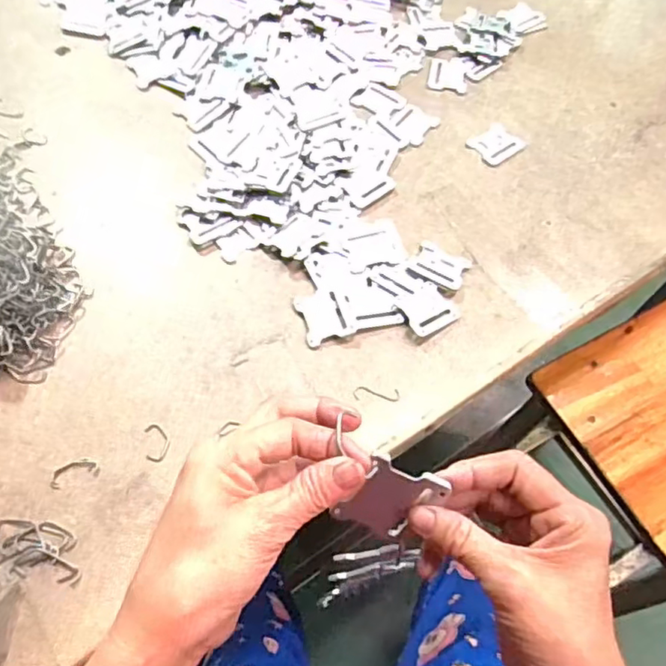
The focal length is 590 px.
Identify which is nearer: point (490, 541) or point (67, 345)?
point (490, 541)

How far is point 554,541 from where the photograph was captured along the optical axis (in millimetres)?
270

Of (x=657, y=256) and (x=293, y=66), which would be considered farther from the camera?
(x=293, y=66)

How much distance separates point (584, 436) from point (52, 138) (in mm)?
658

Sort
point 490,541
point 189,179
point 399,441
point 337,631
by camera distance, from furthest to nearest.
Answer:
point 337,631, point 189,179, point 399,441, point 490,541

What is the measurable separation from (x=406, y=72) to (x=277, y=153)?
210mm

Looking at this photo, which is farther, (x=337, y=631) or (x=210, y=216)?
(x=337, y=631)

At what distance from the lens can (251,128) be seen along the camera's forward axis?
0.62 meters

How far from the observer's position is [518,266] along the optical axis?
56.9 cm

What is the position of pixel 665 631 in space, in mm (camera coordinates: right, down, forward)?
(646, 579, 1154)

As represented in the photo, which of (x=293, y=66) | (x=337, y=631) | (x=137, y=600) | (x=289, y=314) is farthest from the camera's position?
(x=337, y=631)

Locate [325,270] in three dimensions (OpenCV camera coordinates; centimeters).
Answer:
(-0.7, -5.7, 54.5)

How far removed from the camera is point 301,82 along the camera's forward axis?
666 millimetres

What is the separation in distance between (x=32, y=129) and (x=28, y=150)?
0.095 feet

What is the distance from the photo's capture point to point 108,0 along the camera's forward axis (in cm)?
71.3

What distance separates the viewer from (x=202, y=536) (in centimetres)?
24.6

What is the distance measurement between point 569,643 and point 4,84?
0.73m

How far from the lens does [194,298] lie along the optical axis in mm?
531

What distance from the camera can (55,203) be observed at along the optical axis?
575 mm

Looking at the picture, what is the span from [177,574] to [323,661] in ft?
3.40

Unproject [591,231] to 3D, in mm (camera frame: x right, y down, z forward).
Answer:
(258, -101, 592)

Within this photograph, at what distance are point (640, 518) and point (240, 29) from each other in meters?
0.69

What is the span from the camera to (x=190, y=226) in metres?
0.57
